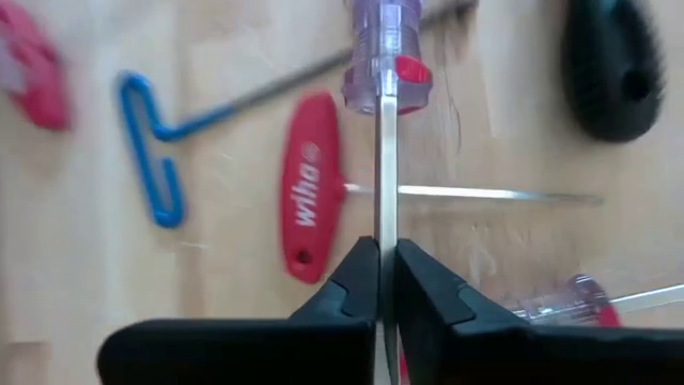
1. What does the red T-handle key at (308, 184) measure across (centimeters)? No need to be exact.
My estimate is 3 centimeters.
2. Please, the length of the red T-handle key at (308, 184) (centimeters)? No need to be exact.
around 8 centimeters
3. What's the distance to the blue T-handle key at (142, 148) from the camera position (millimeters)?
Roughly 169 millimeters.
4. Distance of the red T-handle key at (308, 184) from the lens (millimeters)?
Looks like 140 millimeters.
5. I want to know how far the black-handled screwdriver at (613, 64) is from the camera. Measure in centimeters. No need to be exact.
Depth: 12 centimeters.
